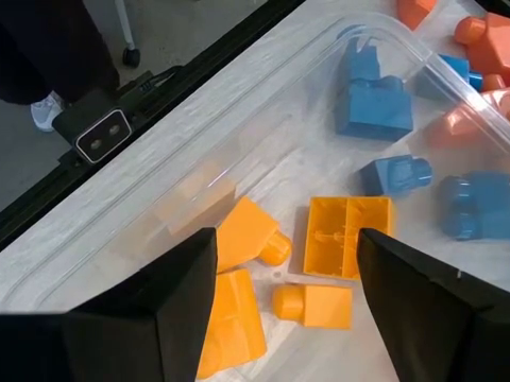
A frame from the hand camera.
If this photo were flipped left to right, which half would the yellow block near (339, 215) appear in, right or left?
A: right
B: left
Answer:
B
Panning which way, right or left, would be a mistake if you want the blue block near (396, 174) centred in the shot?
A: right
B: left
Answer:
B
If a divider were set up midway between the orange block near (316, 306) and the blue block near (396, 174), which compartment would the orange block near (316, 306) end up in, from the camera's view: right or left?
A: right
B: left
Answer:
B
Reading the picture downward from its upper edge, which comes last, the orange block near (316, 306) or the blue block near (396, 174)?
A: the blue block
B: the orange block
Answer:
B
